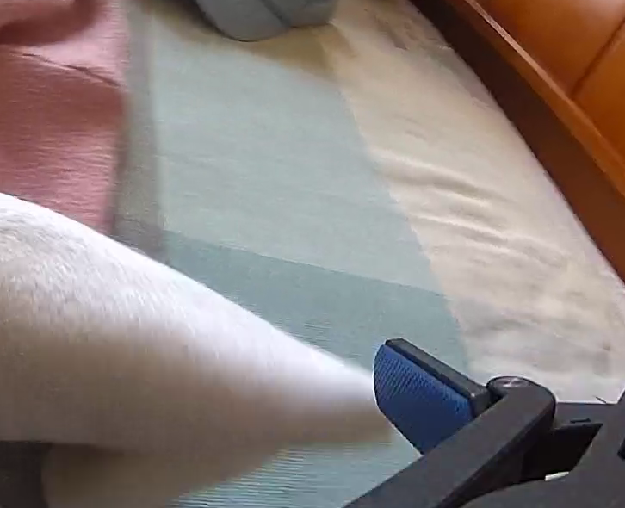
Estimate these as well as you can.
Report the depth value at the point at (515, 258). Use cm. Answer in JSON. Answer: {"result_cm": 43.3}
Which one is closer to the lens, the point at (417, 173) or the point at (498, 121), in this image? Answer in JSON. Answer: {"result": "point at (417, 173)"}
camera distance: the point at (245, 339) less than the point at (402, 31)? Answer in JSON. Answer: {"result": true}
So which is further, the point at (210, 391) or the point at (503, 209)? Answer in JSON. Answer: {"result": "point at (503, 209)"}
